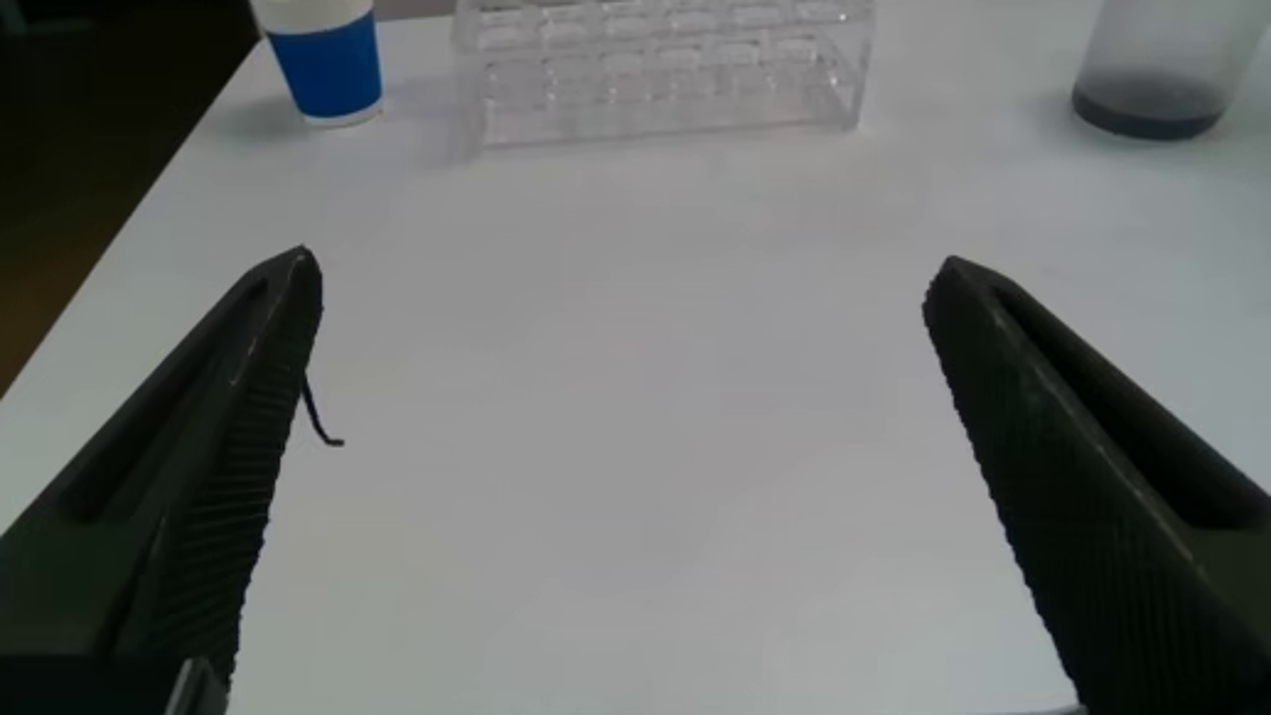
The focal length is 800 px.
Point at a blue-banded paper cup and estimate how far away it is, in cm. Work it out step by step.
Location: (320, 25)
Edges: (273, 48), (375, 36)
Apparent span = √((375 − 273)² + (48 − 36)²) = 103 px
True span ≈ 6.5 cm
Depth = focal length × true span ÷ apparent span = 800 × 6.5 ÷ 103 = 50.5 cm
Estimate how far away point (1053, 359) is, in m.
0.095
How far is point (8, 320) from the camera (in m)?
1.727
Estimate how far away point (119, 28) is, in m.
3.061
